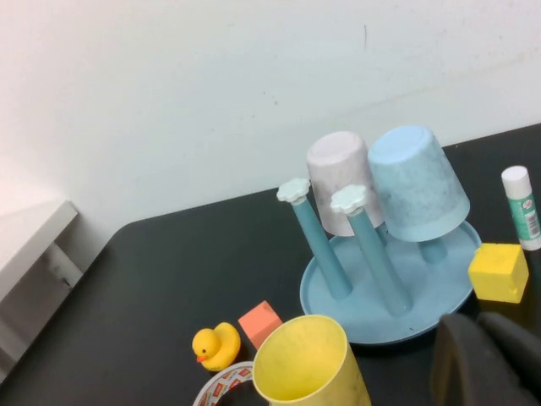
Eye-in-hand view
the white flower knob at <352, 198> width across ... 0.027 m
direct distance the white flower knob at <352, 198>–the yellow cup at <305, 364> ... 0.123 m
